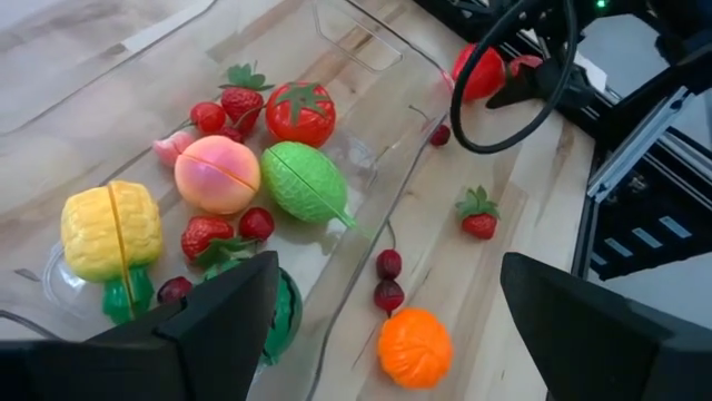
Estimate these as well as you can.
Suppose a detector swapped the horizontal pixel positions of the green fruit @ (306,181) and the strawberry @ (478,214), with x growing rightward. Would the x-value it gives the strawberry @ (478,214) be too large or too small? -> Too small.
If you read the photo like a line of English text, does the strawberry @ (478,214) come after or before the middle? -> After.
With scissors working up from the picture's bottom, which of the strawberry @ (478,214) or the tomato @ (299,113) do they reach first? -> The strawberry.
